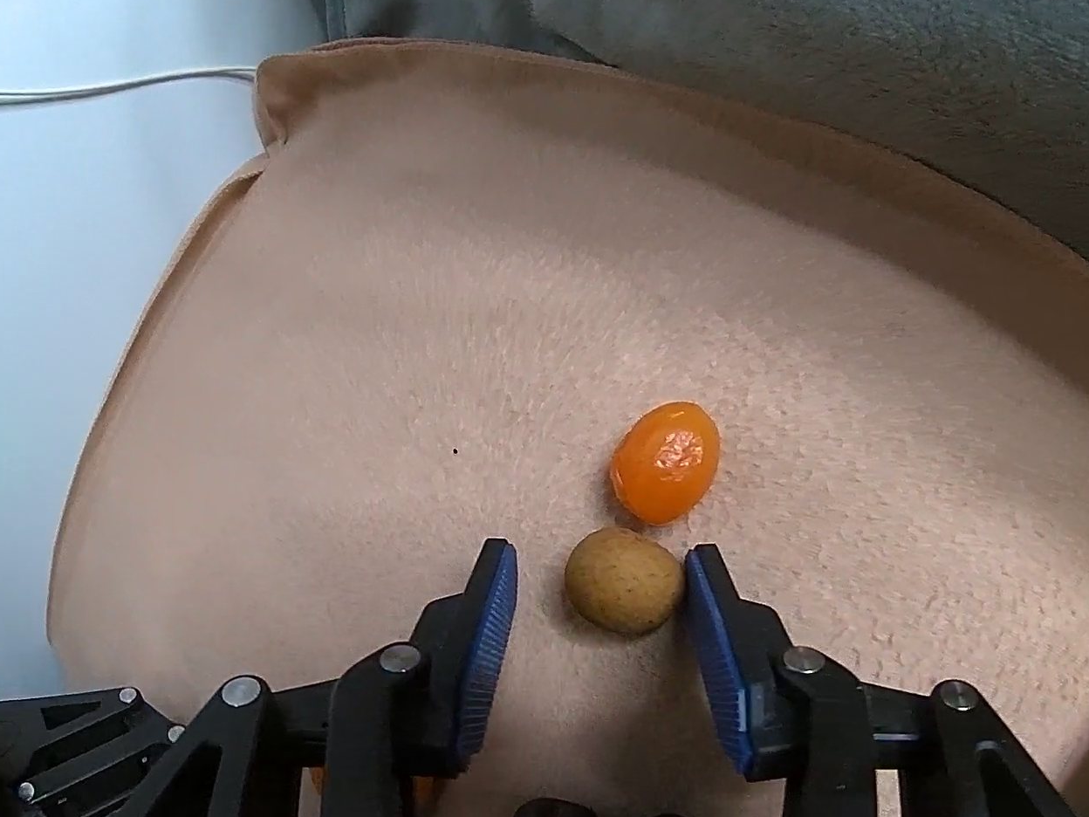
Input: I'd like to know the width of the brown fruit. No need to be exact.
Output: 0.03 m.
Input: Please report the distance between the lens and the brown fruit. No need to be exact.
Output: 0.11 m.
